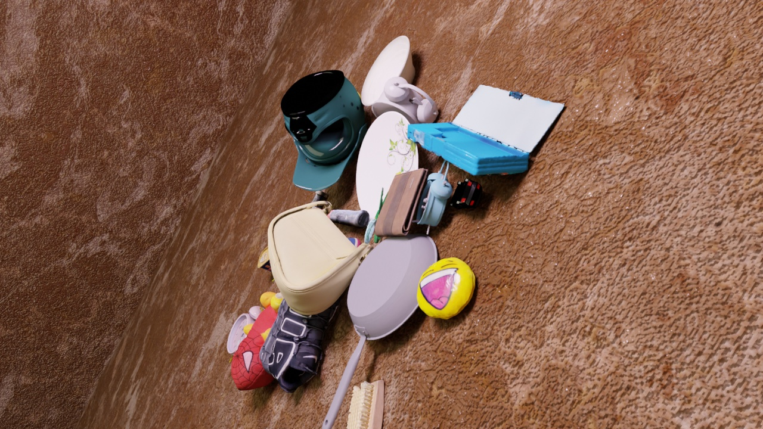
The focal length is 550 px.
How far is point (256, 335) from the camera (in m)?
1.13
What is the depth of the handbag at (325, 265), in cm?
103.8
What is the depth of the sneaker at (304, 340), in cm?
104.2
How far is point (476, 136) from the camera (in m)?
0.84
